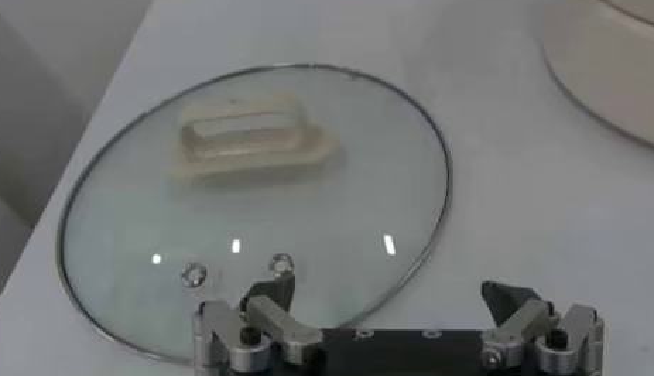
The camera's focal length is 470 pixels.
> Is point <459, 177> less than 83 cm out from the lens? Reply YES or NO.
YES
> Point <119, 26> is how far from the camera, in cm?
67.1 cm
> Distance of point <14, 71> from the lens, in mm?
712 mm
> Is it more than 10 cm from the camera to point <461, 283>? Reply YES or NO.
YES
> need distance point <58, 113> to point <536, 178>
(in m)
0.737 m
